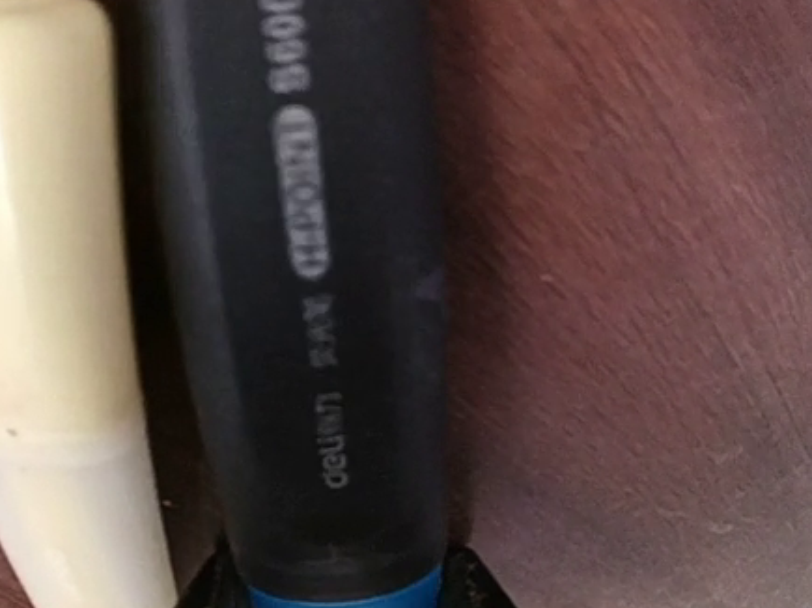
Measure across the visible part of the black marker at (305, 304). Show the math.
Physical span ≈ 2.5 cm
Edges: (180, 315), (441, 293)
Span in pixels = √((441 − 180)² + (315 − 293)²) = 262 px
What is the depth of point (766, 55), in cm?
5.7
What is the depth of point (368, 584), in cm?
7.0
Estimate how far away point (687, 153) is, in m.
0.062
